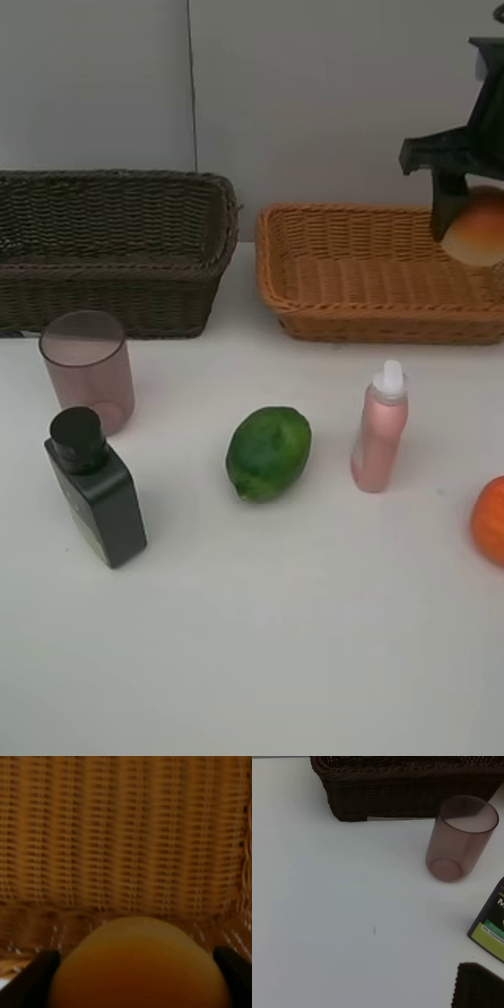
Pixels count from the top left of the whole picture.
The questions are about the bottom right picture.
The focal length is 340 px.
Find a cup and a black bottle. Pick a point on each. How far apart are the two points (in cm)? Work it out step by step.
Cup: pixel (460, 838), depth ≈ 41.1 cm
Black bottle: pixel (495, 927), depth ≈ 37.3 cm
Offset in the image plane ≈ 10.4 cm
Depth offset = 41.1 - 37.3 = 3.8 cm
Total distance = √(offset in the image plane² + depth offset²) = √(10.4² + 3.8²) = 11.1 cm
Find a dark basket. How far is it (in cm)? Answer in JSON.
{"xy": [405, 790], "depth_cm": 50.5}
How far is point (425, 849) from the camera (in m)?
0.523
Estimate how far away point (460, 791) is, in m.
0.503
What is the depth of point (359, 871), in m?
0.494
